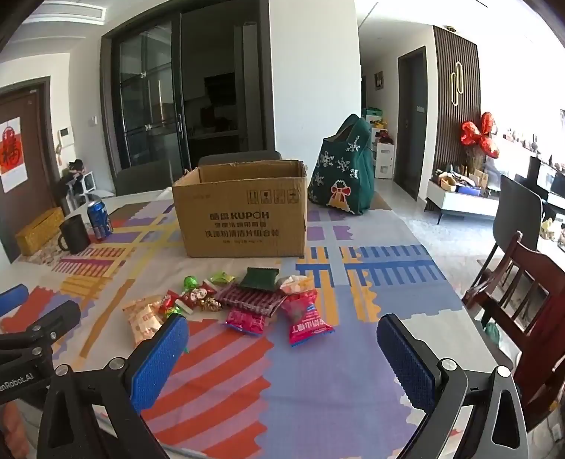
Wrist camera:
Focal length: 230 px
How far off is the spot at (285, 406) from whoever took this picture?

0.183 m

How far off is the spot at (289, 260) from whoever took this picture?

0.412 m

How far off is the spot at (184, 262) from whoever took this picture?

0.416 m

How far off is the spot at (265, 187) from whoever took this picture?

0.353 m

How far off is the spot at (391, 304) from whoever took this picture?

0.301 m

